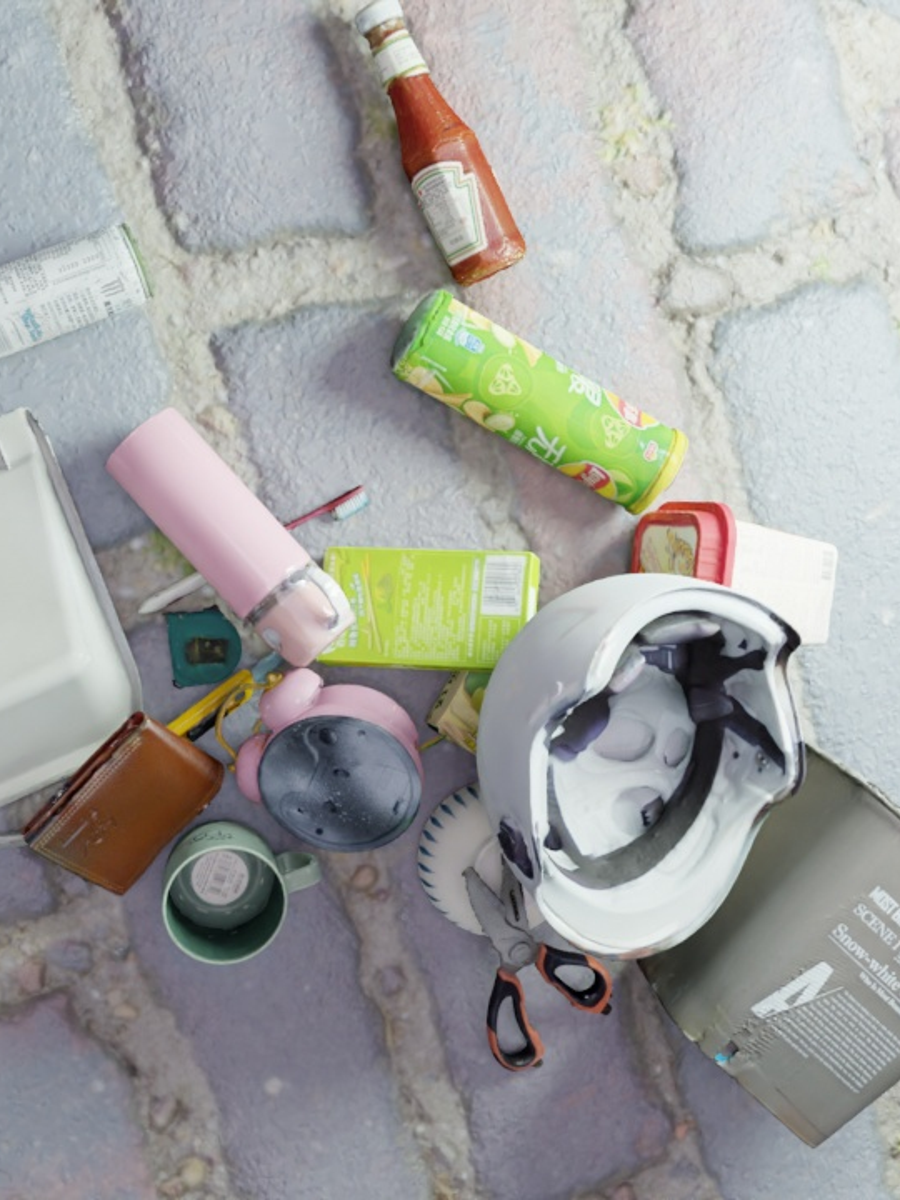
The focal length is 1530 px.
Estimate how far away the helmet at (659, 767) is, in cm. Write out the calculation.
Edges: (640, 572), (640, 959)
True size ~ 25.9 cm
Apparent size = 959 - 572 = 387 px
Depth = focal length * true size / apparent size = 1530 * 25.9 / 387 = 102.4 cm
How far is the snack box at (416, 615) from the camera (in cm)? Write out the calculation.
Edges: (323, 569), (540, 576)
True size ~ 15.6 cm
Apparent size = sqrt((540 - 323)**2 + (576 - 569)**2) = 217 px
Depth = focal length * true size / apparent size = 1530 * 15.6 / 217 = 110.0 cm
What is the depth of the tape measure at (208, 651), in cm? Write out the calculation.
Edges: (199, 610), (210, 684)
True size ~ 5.5 cm
Apparent size = sqrt((210 - 199)**2 + (684 - 610)**2) = 75 px
Depth = focal length * true size / apparent size = 1530 * 5.5 / 75 = 112.2 cm
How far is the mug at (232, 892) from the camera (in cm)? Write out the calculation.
Edges: (164, 879), (321, 879)
True size ~ 11.1 cm
Apparent size = 321 - 164 = 157 px
Depth = focal length * true size / apparent size = 1530 * 11.1 / 157 = 108.2 cm
